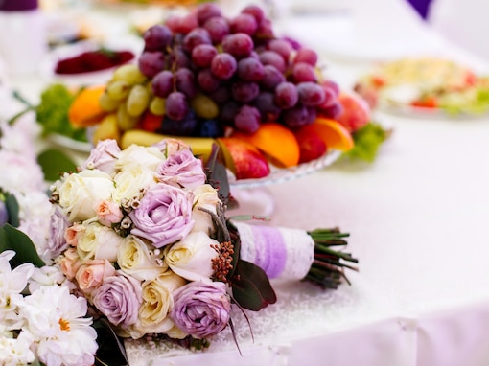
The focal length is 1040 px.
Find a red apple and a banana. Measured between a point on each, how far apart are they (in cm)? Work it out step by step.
Red apple: at (244, 158), depth ≈ 116.8 cm
Banana: at (154, 138), depth ≈ 120.3 cm
Gap across the image ≈ 10.5 cm
Depth gap = 120.3 - 116.8 = 3.5 cm
Total distance = √(gap across the image² + depth gap²) = √(10.5² + 3.5²) = 11.1 cm
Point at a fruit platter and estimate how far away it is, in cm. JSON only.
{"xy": [229, 98], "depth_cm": 120.6}
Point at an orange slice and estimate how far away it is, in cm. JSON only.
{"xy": [274, 144], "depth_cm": 119.4}
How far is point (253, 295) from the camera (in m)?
1.01
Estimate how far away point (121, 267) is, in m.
0.98
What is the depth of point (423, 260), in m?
1.20
